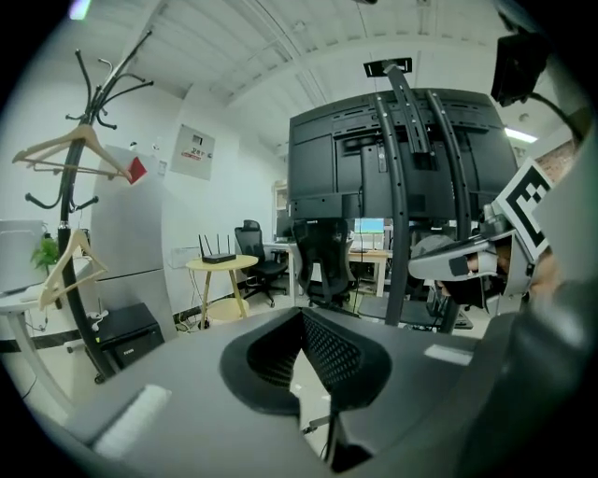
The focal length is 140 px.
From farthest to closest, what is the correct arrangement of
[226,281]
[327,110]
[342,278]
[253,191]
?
[253,191] → [226,281] → [342,278] → [327,110]

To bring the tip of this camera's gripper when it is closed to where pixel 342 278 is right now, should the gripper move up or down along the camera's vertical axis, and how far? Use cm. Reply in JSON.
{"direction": "down", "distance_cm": 27.4}

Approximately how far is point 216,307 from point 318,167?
4.489ft

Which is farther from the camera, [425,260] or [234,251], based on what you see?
[234,251]

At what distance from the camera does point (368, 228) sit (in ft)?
5.059

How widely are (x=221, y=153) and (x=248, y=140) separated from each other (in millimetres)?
816

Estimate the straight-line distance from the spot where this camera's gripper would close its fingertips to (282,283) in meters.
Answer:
2.494

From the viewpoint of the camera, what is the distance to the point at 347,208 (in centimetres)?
56.0

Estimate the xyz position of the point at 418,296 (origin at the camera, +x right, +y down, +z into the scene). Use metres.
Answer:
(1.059, 0.501, 0.972)

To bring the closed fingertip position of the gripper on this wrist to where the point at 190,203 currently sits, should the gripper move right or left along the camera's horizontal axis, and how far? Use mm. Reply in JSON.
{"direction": "left", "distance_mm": 1162}

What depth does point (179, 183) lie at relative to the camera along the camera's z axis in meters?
1.144

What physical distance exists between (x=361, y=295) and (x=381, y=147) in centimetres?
159.4

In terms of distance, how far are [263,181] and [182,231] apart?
1.719 meters

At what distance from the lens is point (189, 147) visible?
3.782ft

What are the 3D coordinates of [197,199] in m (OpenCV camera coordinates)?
(-1.112, -0.450, 1.339)

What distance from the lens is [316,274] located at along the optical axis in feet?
3.834

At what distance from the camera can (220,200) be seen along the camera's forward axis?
1.599 meters

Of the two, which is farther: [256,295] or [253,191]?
[253,191]

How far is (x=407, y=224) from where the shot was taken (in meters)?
0.361

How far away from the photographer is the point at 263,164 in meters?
2.493

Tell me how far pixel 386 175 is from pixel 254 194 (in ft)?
7.169

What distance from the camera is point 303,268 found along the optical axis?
52.86 inches

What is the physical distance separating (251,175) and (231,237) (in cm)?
116.2

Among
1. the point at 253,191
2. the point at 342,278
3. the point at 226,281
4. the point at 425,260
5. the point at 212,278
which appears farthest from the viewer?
the point at 253,191

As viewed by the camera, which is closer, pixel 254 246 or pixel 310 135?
pixel 310 135

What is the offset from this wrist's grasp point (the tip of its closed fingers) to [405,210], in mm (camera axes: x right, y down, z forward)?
(311, -141, 248)

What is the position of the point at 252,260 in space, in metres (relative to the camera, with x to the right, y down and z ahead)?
(-0.376, 0.176, 1.132)
